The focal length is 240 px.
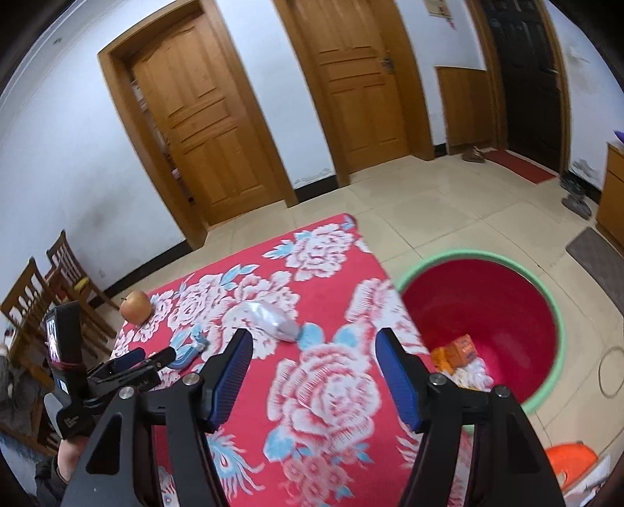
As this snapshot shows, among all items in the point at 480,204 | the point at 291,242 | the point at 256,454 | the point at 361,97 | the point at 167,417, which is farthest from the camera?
the point at 361,97

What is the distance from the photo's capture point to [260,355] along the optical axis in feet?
0.873

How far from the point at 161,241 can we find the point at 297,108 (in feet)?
5.021

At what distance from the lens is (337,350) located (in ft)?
0.795

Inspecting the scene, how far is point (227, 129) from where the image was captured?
157.3 cm

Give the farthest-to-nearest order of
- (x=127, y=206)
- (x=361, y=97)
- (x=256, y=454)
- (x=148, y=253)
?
1. (x=148, y=253)
2. (x=361, y=97)
3. (x=127, y=206)
4. (x=256, y=454)

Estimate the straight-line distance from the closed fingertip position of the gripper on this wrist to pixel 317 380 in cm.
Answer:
11.9

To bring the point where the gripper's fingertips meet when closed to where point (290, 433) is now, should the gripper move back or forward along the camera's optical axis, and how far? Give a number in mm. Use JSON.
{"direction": "forward", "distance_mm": 57}

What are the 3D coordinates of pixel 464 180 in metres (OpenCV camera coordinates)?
(1.134, -0.680, 1.438)

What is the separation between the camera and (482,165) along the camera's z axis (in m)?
1.550

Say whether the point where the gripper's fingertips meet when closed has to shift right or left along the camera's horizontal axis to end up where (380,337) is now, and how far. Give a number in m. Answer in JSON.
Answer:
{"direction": "right", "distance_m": 0.032}

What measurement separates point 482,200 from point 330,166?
1152 millimetres

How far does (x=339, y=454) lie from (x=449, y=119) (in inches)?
95.56

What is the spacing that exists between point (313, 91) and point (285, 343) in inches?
68.18

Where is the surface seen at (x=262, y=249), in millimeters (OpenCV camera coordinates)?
(-94, -40, 439)

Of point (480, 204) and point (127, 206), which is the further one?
point (127, 206)

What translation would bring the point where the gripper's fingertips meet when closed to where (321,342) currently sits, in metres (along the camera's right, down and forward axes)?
(0.008, 0.042, 0.127)

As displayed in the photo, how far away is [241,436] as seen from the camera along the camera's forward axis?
0.193 meters

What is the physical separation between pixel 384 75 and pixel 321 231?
2070 millimetres

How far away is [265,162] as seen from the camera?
5.816 ft

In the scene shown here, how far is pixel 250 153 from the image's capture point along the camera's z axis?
171.8 centimetres

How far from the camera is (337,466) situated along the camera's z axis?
0.499 ft

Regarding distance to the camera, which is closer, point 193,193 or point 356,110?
point 356,110

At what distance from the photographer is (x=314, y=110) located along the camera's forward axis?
144.1 cm

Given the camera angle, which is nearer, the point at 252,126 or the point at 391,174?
the point at 252,126

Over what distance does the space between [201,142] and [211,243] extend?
865 mm

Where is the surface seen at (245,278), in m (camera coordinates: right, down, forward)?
(-0.111, 0.012, 0.388)
